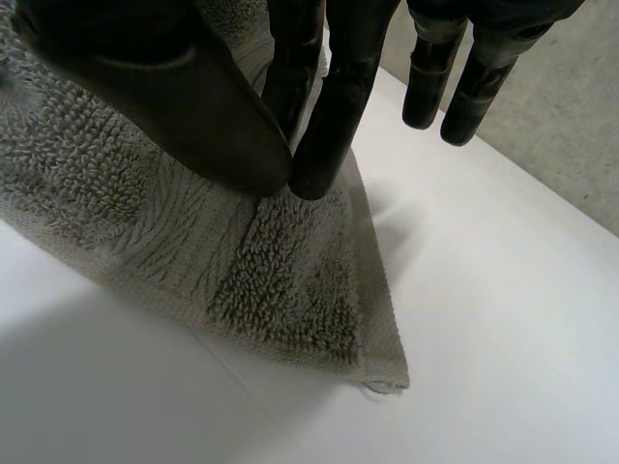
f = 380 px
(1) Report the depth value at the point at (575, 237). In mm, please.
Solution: 437 millimetres.
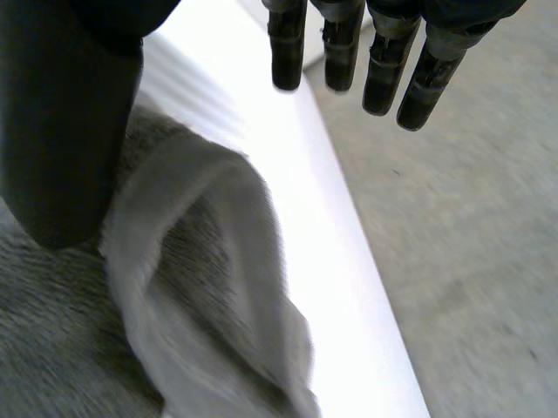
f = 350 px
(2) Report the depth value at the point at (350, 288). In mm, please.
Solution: 496 millimetres.
